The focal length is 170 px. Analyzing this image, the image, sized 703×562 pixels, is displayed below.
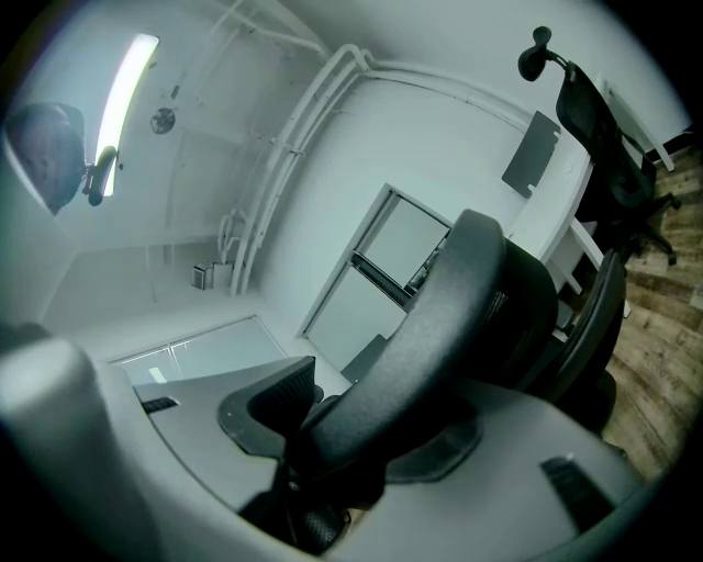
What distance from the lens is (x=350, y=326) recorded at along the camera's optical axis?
5.936 ft

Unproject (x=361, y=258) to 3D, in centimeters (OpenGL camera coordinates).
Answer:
(10.0, 20.5, -167.6)

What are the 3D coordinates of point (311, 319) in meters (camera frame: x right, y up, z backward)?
(-0.530, -0.540, -2.091)

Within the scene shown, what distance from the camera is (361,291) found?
1.685 metres

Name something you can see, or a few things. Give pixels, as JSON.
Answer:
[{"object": "light strip", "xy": [124, 100]}, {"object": "chair", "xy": [439, 298]}]

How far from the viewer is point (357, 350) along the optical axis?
1813 millimetres

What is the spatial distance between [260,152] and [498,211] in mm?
2545

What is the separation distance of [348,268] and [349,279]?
116mm

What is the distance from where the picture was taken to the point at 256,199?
1.477 metres

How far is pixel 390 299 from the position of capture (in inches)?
60.79

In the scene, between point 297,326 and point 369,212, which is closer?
point 369,212

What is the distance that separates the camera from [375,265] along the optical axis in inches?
63.71

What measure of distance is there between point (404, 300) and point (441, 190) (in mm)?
994

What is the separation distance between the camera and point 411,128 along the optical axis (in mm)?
1065

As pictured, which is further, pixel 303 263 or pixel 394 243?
pixel 303 263

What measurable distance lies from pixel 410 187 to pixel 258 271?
232.1cm

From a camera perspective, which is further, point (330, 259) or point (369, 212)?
point (330, 259)

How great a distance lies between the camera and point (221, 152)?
1.322 meters
